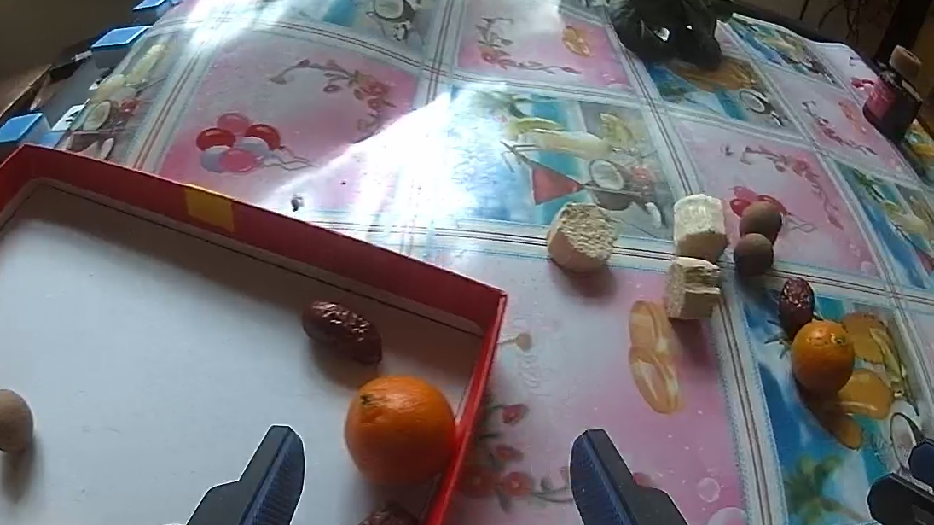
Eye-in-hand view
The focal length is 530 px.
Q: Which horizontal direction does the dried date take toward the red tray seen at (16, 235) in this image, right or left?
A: left
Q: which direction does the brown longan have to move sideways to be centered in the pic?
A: right
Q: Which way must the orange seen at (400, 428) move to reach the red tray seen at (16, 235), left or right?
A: left
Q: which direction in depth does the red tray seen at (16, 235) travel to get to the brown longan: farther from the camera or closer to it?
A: closer
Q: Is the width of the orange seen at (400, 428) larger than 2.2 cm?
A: yes
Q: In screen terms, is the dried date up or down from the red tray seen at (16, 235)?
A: down
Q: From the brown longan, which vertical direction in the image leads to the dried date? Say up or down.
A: up
